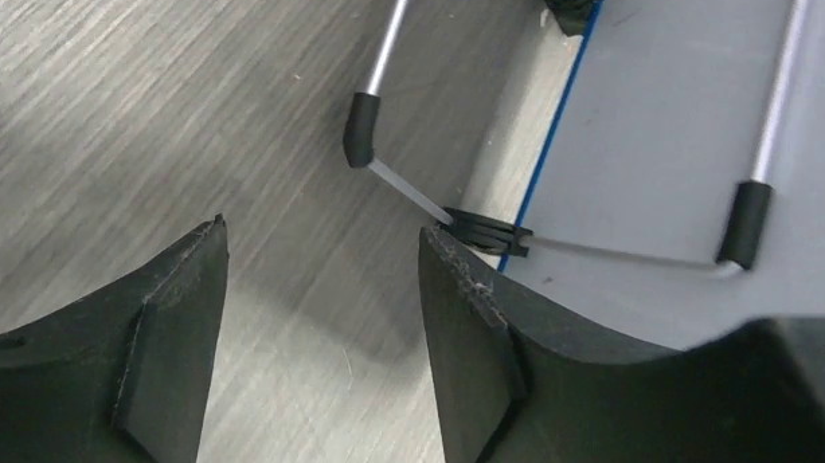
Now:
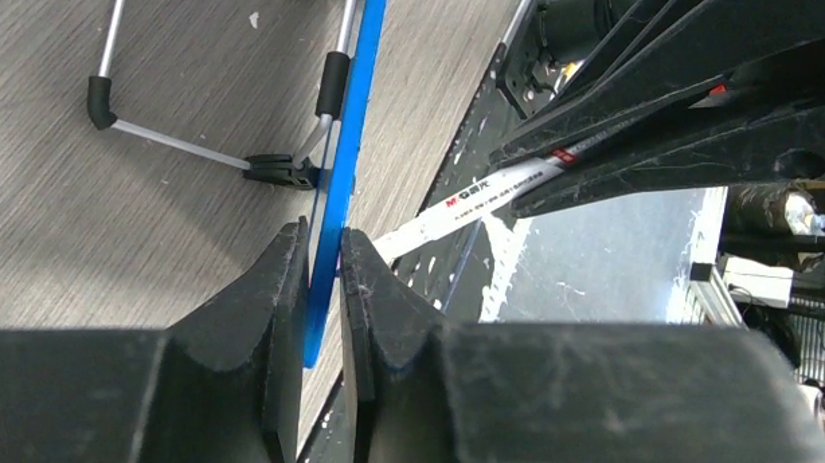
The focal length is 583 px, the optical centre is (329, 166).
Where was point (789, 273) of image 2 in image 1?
hidden
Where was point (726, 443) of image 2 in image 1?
on the gripper
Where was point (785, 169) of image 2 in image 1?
moved
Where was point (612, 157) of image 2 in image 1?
moved
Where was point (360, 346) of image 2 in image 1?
on the gripper
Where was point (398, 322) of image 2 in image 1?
on the gripper
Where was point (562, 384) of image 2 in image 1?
on the gripper
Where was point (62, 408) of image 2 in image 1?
on the gripper
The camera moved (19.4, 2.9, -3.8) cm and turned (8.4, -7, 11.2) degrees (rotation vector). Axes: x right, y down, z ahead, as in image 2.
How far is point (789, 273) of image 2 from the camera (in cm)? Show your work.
In image 1: hidden, so can't triangulate
Estimated depth: about 330.8 cm
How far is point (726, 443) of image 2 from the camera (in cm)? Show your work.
In image 1: it moves with the camera, so can't triangulate
Estimated depth: about 2.9 cm
